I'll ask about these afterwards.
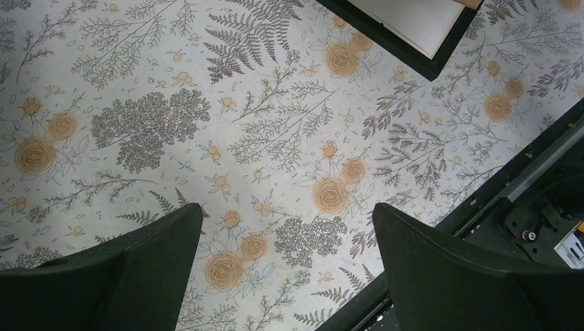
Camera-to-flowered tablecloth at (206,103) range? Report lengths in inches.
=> Approx. 13.6 inches.
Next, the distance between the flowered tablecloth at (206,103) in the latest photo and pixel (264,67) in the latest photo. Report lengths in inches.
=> Approx. 3.2 inches.
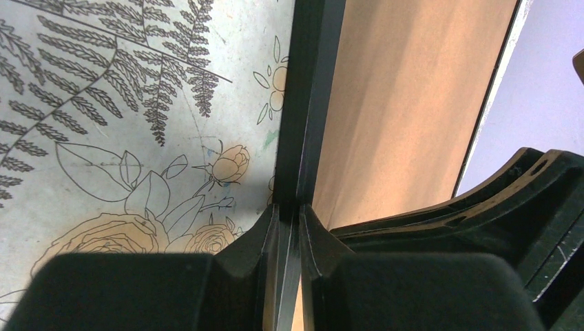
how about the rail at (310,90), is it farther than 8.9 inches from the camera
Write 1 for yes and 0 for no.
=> 0
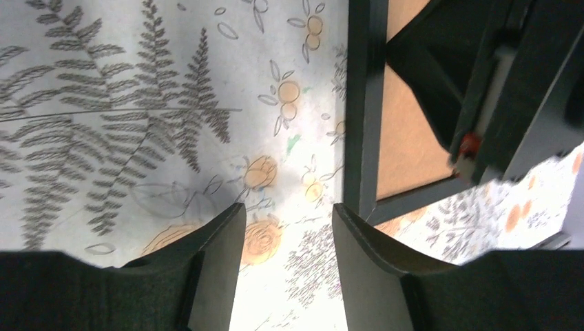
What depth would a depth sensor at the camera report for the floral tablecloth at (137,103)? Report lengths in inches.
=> Approx. 4.6 inches.
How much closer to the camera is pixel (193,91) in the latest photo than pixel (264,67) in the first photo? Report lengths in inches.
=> 9.2 inches.
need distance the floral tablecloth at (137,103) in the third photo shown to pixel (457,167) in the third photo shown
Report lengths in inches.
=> Approx. 5.1 inches.
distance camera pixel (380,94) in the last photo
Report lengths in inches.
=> Approx. 6.7 inches.
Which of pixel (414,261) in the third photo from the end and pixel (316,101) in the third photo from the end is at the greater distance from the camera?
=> Pixel (316,101) in the third photo from the end.
